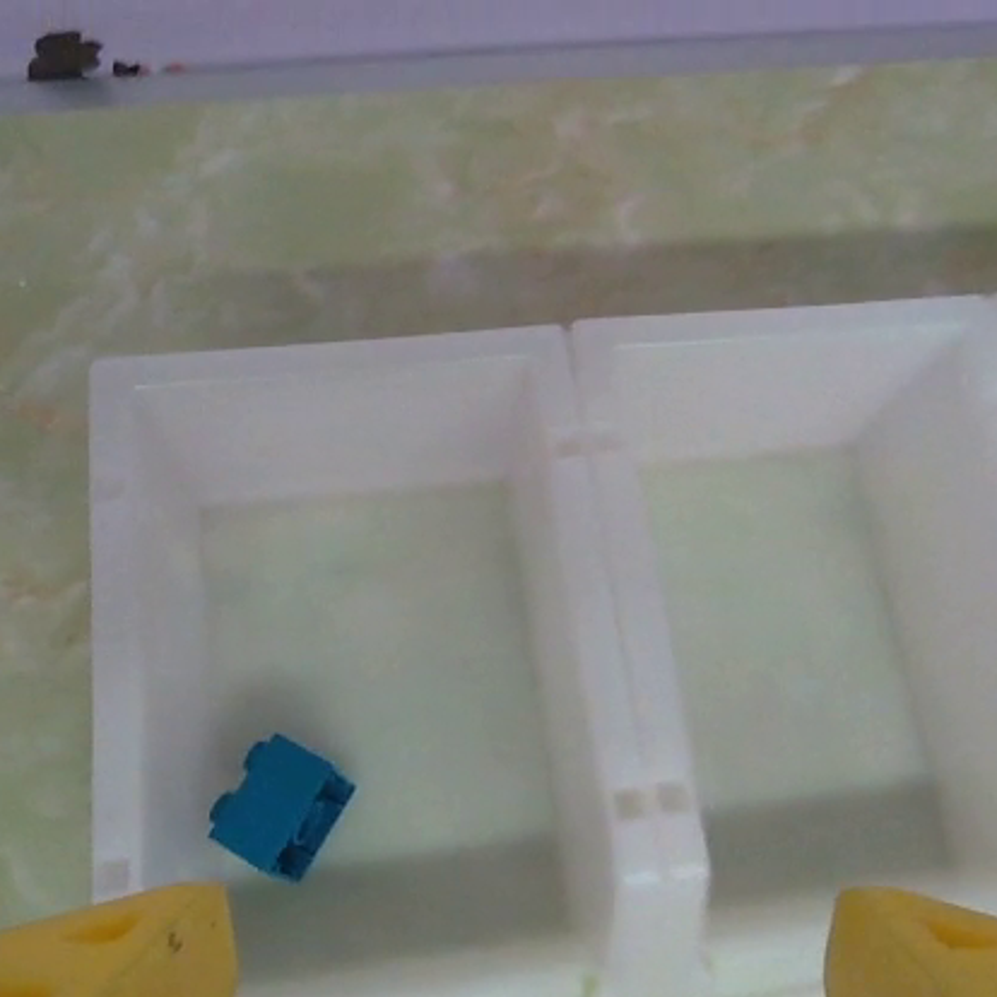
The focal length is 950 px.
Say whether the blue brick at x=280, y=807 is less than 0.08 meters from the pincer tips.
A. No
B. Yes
A.
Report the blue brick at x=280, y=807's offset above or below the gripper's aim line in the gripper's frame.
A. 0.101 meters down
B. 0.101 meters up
A.
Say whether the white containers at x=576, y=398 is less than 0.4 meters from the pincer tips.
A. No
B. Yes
B.
